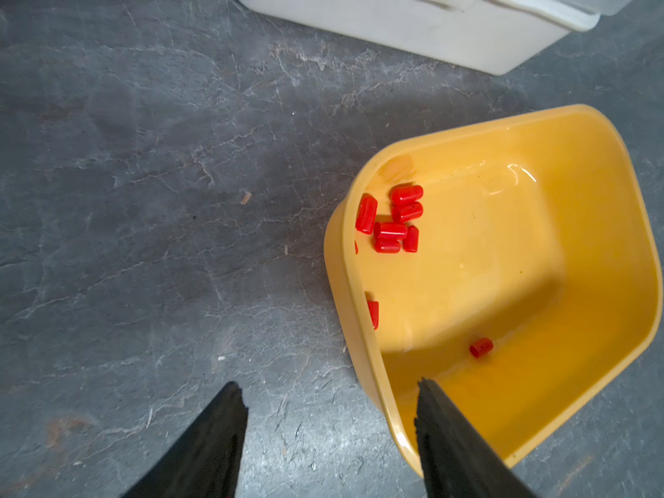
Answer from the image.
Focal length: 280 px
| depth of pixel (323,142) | 19.2 centimetres |
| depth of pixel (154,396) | 14.7 centimetres |
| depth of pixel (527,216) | 25.4 centimetres |
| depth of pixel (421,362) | 20.3 centimetres |
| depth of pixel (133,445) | 14.2 centimetres |
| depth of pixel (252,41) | 17.9 centimetres |
